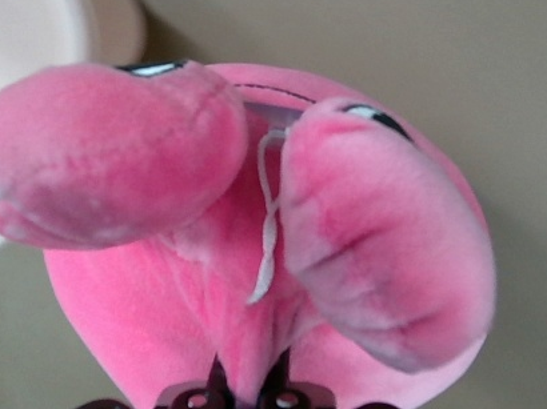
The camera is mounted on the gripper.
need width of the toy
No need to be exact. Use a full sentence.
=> To fit around the toy, the fingers should spread 0.09 meters.
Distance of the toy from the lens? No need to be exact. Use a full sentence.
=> The camera is separated from the toy by 0.12 meters.
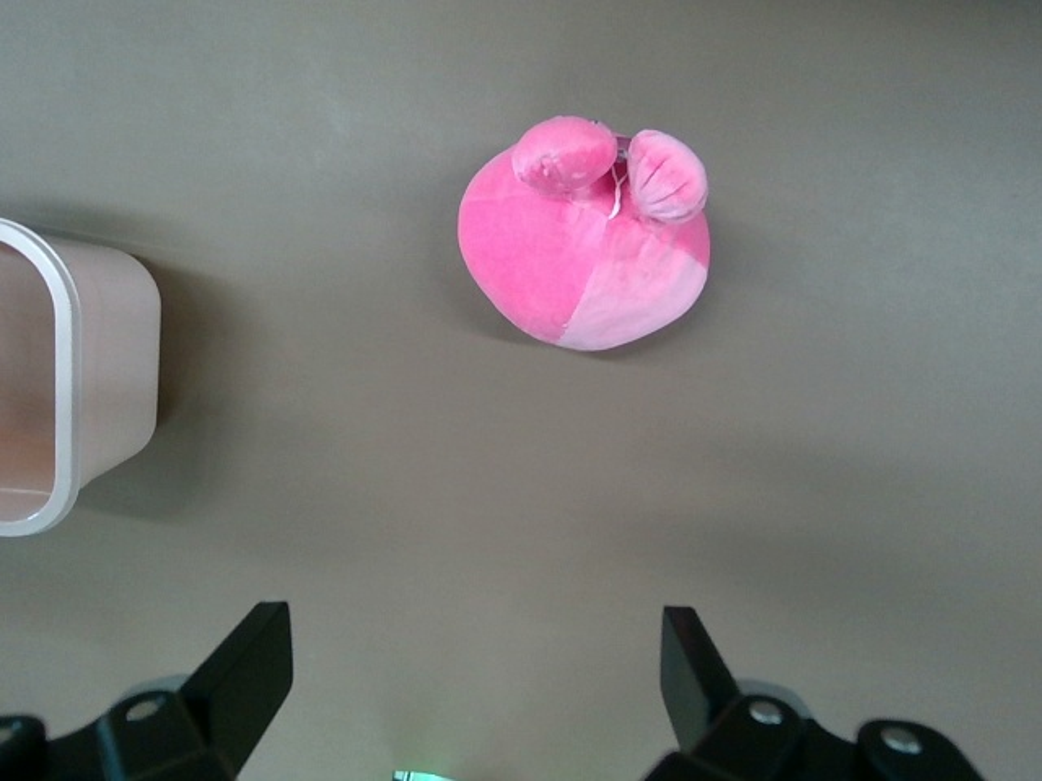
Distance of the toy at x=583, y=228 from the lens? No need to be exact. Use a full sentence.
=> The camera is separated from the toy at x=583, y=228 by 0.39 meters.
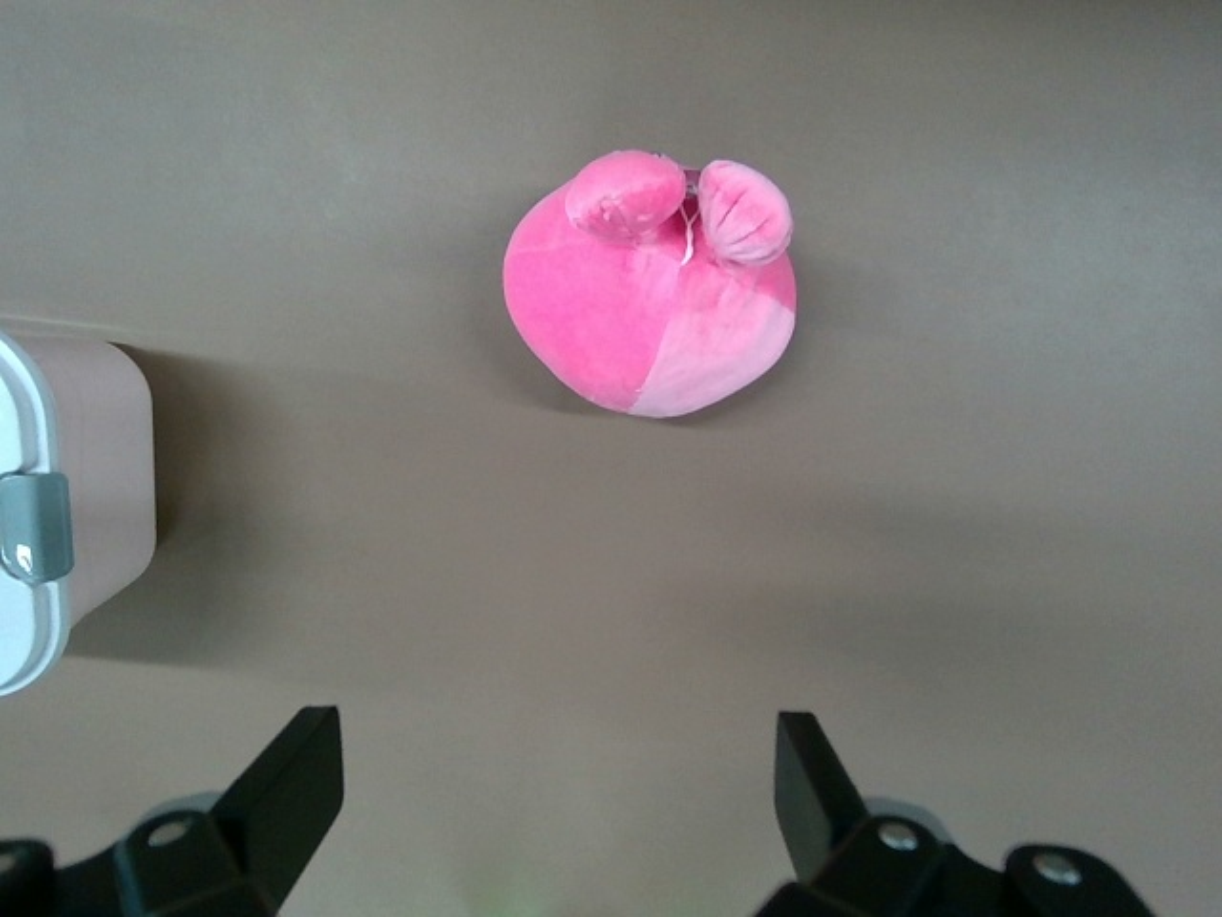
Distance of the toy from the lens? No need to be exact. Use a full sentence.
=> The camera is separated from the toy by 0.40 meters.
